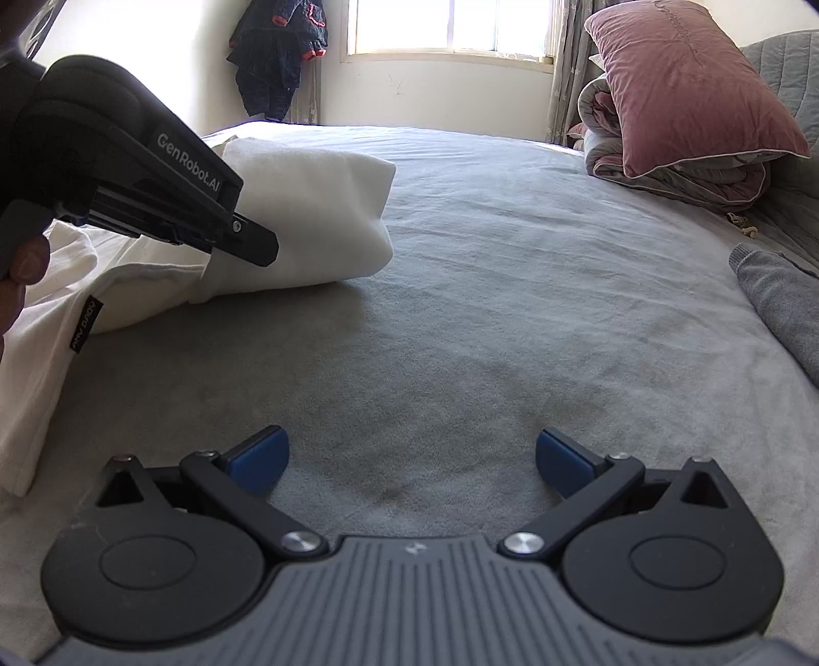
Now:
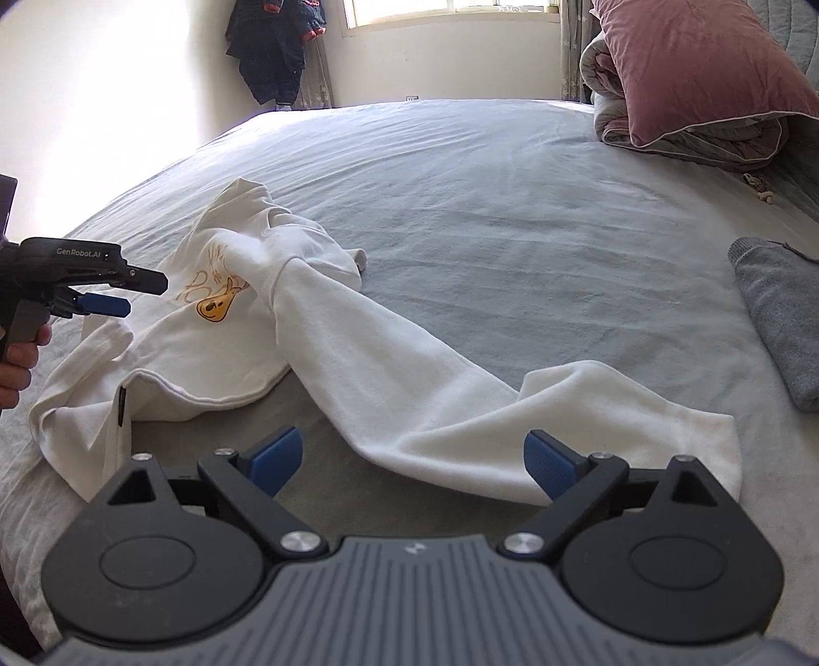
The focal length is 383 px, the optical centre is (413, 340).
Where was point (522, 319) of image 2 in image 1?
[549, 284]
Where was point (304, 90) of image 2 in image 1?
[293, 109]
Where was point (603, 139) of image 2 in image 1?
[593, 172]
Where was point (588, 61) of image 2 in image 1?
[587, 98]
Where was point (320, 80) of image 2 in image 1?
[311, 102]
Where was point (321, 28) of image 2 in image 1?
[322, 50]
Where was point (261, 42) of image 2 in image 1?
[262, 53]
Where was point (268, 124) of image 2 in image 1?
[257, 131]
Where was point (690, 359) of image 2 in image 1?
[716, 335]
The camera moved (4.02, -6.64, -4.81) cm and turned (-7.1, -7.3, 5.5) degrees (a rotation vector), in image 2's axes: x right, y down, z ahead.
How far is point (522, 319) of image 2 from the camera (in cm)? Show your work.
Match in image 1: (549, 284)
Lens distortion: small
Without the rotation = (549, 284) rotated by (7.1, 7.3, -5.5) degrees = (603, 213)
Parallax in y = 213 − 319 = -106 px
Pixels from centre = 213 − 340 = -127 px
Depth = (focal length × move down − pixels from centre × move ahead) ÷ parallax = (383 × (-6.64) − (-127) × (-4.81)) ÷ (-106) = (-2543.12 − 610.87) ÷ (-106) = -3153.99 ÷ (-106) = 29.8 cm
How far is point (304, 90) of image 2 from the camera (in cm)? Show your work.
Match in image 1: (293, 109)
Lens distortion: too large to triangulate
Depth by eye ≈ 213.6 cm
